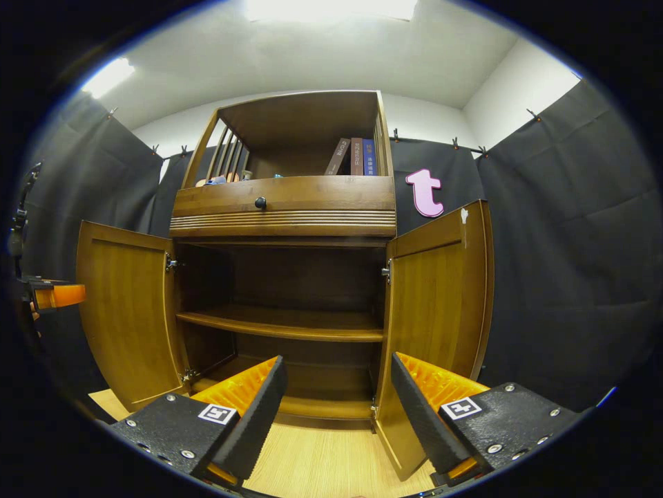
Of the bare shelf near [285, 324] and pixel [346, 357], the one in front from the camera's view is the bare shelf near [285, 324].
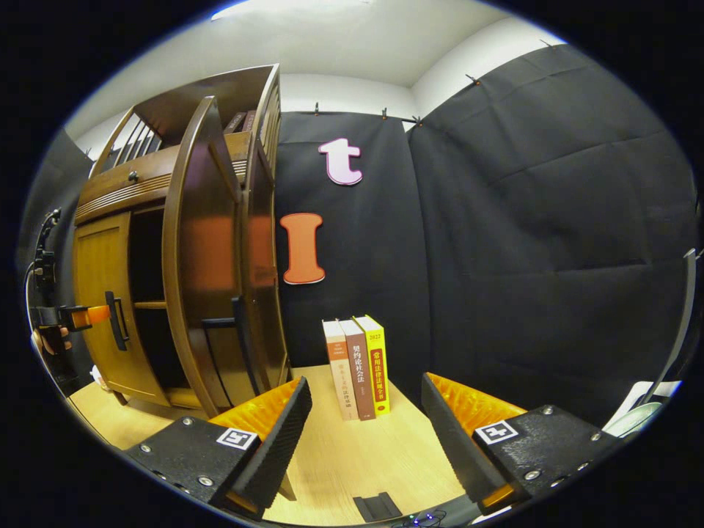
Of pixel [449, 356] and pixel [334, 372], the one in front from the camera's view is pixel [334, 372].
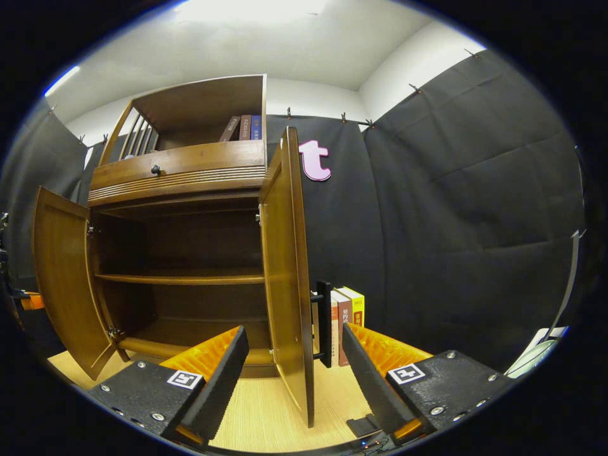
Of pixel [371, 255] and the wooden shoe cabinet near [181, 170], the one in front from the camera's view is the wooden shoe cabinet near [181, 170].
